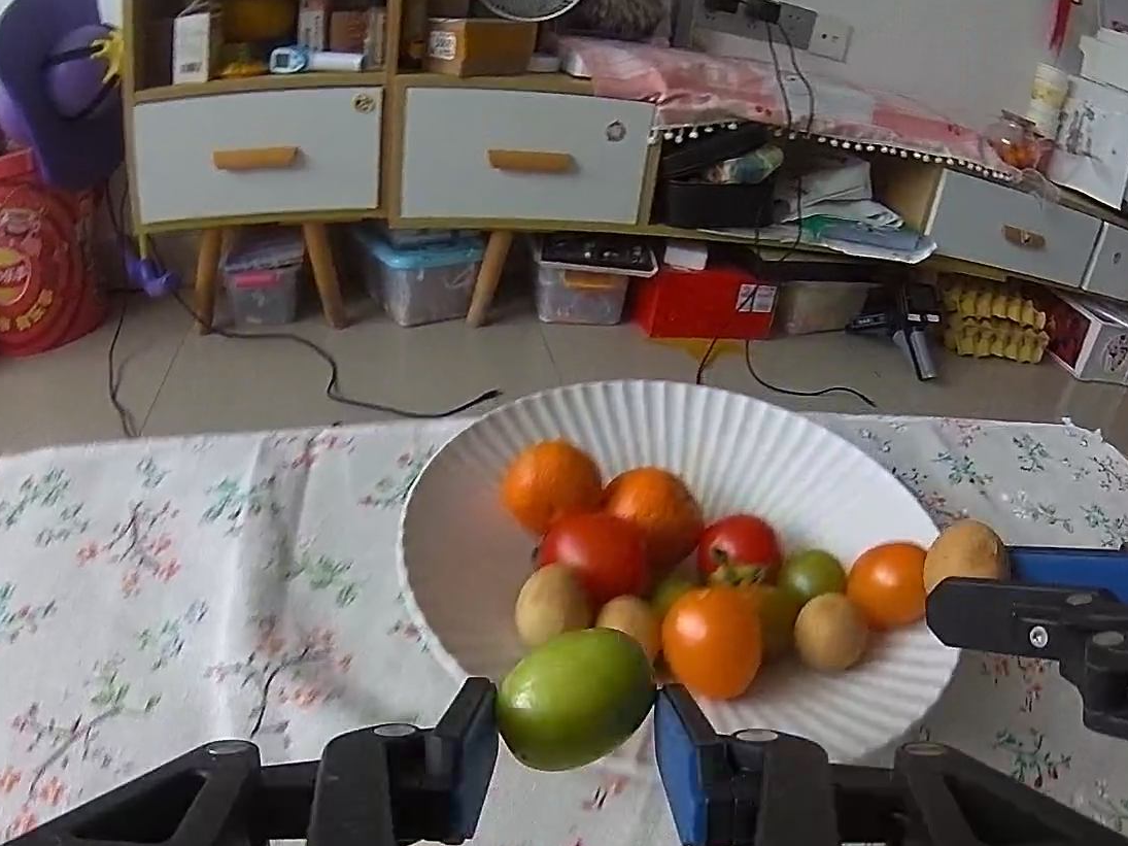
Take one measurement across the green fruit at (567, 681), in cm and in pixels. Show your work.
Actual span: about 2.6 cm
Endpoints: (547, 640), (605, 757)
Span in pixels = sqrt((605 - 547)^2 + (757 - 640)^2) = 131 px
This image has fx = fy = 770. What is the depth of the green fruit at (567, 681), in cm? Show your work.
Distance = focal length * actual span / span in pixels = 770 * 2.6 / 131 = 15.3 cm
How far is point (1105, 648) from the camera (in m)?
0.118
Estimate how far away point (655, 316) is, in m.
1.233
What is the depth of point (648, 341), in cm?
124.3
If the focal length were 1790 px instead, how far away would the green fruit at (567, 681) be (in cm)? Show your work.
Distance = focal length * actual span / span in pixels = 1790 * 2.6 / 131 = 35.5 cm
